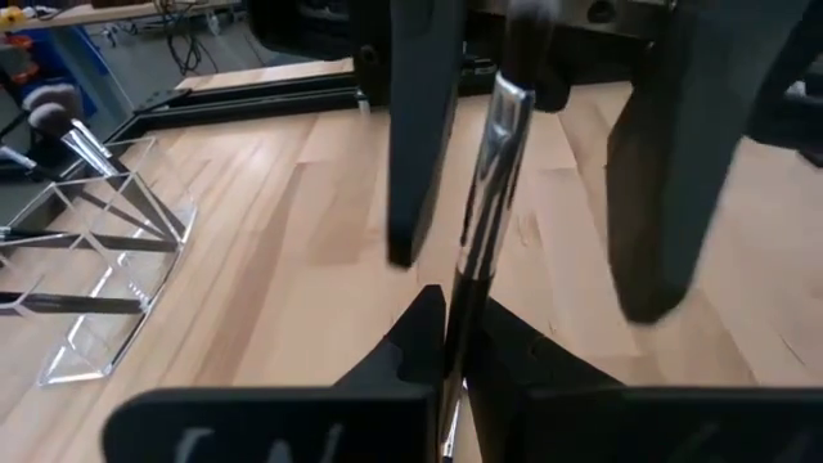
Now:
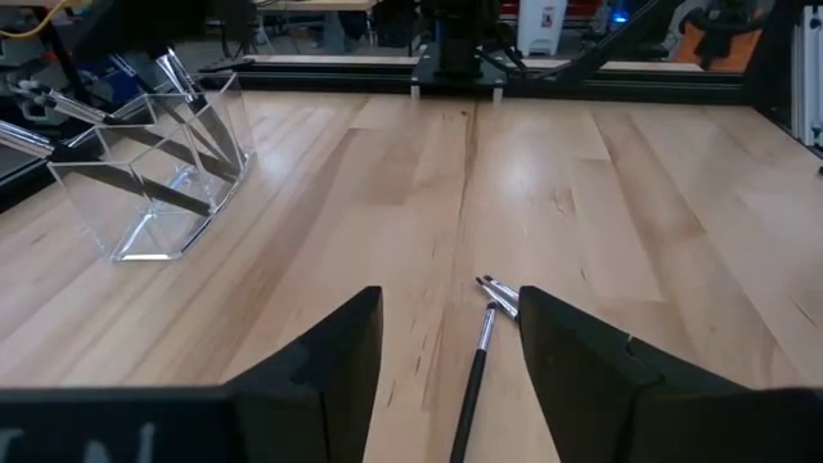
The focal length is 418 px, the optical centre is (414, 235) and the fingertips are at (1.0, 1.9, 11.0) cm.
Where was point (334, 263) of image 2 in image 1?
[288, 349]
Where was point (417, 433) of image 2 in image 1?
out of view
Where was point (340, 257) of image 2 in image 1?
[293, 341]
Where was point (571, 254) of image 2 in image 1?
[539, 302]
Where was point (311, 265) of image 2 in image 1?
[263, 356]
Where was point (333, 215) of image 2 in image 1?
[284, 285]
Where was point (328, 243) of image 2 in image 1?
[280, 324]
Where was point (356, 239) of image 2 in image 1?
[310, 315]
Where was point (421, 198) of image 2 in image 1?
[376, 251]
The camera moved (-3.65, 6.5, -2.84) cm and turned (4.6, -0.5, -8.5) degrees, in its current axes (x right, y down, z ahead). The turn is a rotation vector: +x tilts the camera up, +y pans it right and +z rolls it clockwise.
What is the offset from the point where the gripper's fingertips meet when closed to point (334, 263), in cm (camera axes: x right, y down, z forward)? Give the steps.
In image 1: (288, 349)
Lens distortion: small
Without the rotation = (288, 349) rotated by (-4.6, 0.5, 8.5) degrees = (271, 365)
Disparity in y = 365 - 263 = 102 px
Pixels from centre = 365 - 235 = 130 px
Depth = (focal length * move down - pixels from centre * move ahead) / disparity = (418 * 6.5 - 130 * (-2.84)) / 102 = (2717 - (-369.2)) / 102 = 3086.2 / 102 = 30.3 cm
Right of the camera = (x - centre x) * depth / focal length = (334 - 414) * 30.3 / 418 = -5.8 cm
Down from the camera = (y - centre y) * depth / focal length = (263 - 235) * 30.3 / 418 = 2.0 cm
From the fingertips = (right, down, depth) - fingertips = (-5.8, 2.0, 30.3) - (1.0, 1.9, 11.0) = (-6.8, 0.1, 19.3) cm
If I closed now, would that point be between the fingertips? no
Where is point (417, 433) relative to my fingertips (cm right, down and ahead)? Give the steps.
In image 1: out of view, so can't triangulate
Depth ~ 19.9 cm
Right of the camera = (x - centre x) * depth / focal length = (417 - 414) * 19.9 / 418 = 0.1 cm
Down from the camera = (y - centre y) * depth / focal length = (433 - 235) * 19.9 / 418 = 9.4 cm
From the fingertips = (right, down, depth) - fingertips = (0.1, 9.4, 19.9) - (1.0, 1.9, 11.0) = (-0.9, 7.5, 8.9) cm
If I closed now, would that point be between the fingertips? no
